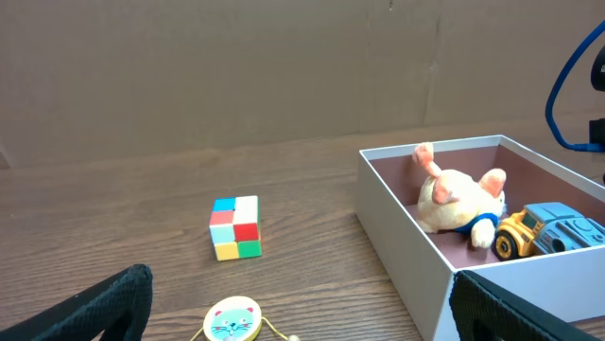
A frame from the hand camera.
In a horizontally flipped print of this photo, which half, left or right, should you tell a friend to check for the part of the box seen at 558,280?
Left.
A card covers exactly one half of the image, left or right. Which half must it be if the part of the box seen at 558,280 is hidden?
Right.
